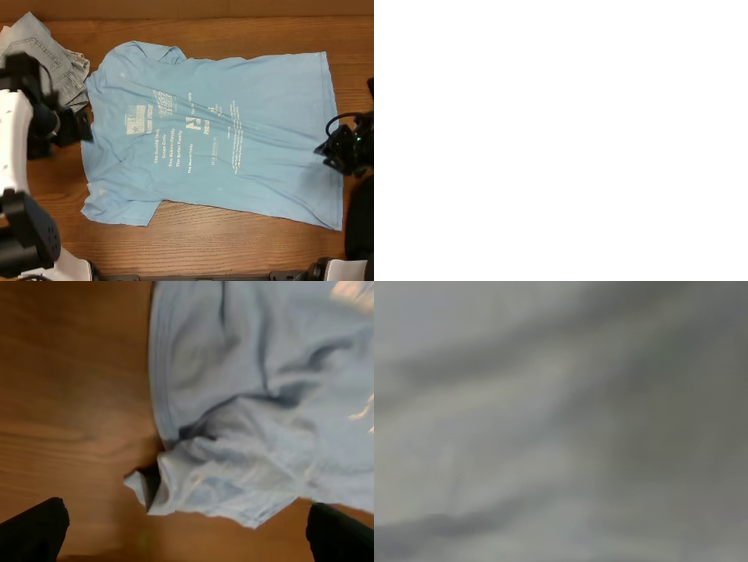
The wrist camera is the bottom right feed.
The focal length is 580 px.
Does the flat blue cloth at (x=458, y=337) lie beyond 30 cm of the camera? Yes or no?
no

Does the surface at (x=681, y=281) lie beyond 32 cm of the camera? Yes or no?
no

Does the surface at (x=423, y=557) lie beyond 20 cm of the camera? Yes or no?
yes

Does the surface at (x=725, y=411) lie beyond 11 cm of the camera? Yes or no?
yes

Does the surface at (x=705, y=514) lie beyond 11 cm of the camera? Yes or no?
yes

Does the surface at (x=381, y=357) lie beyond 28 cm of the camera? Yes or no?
no

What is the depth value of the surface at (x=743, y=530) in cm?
around 19.8 cm

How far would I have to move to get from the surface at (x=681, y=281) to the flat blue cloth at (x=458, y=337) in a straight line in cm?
around 6.9 cm

